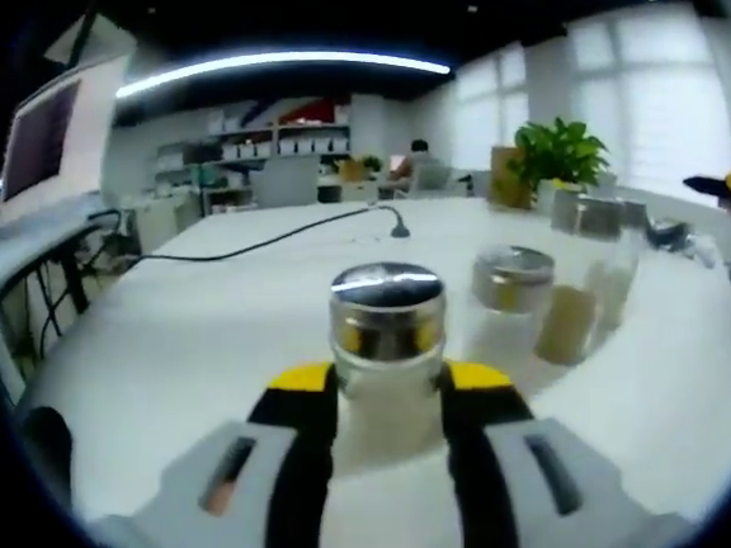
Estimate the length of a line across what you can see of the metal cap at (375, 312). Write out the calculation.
Actual size ≈ 4.0 cm
Endpoints: (330, 312), (444, 312)
Apparent size = 444 - 330 = 114 px
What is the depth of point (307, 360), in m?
0.17
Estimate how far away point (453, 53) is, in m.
3.34
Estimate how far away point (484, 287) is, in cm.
12.2
